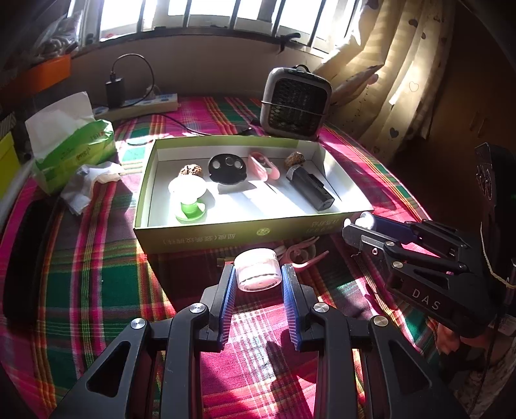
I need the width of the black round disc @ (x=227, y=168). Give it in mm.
46 millimeters
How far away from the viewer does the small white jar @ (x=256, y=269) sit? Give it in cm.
10.9 centimeters
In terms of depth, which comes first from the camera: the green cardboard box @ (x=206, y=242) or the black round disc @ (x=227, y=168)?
the green cardboard box
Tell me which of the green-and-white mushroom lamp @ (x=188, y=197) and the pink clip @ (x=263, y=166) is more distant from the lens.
the pink clip
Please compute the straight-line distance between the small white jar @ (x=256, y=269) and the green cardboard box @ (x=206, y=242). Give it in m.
0.064 meters
